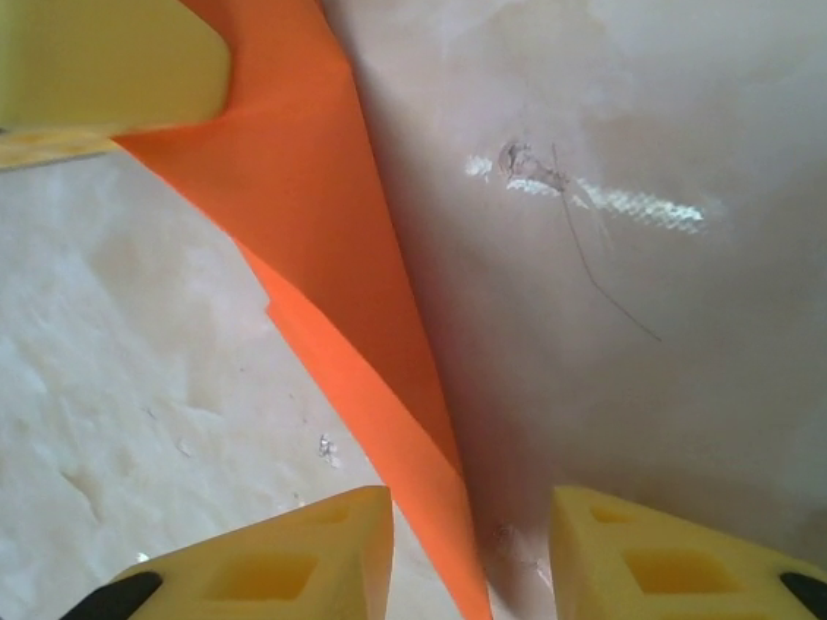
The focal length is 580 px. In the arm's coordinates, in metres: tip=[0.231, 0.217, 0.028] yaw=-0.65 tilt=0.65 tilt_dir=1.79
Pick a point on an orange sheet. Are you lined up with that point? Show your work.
Orange sheet: at (281, 171)
Spot straight below the gripper: (520, 477)
Error right in the image ≈ -0.038 m
Error up in the image ≈ 0.057 m
Image right, in the arm's axes = (cos(yaw), sin(yaw)) = (cos(-0.65), sin(-0.65)) = (0.796, -0.605)
Image up, in the arm's axes = (-sin(yaw), cos(yaw)) = (0.605, 0.796)
Move = error right * image right + error up * image up = -0.038 * (0.796, -0.605) + 0.057 * (0.605, 0.796) = (0.004, 0.068) m
Target = tip + move = (0.231, 0.217) + (0.004, 0.068) = (0.235, 0.285) m
Distance to move = sqrt(0.004^2 + 0.068^2) = 0.068 m
Lined up (within 0.02 m)? 0.068 >= 0.02, so no
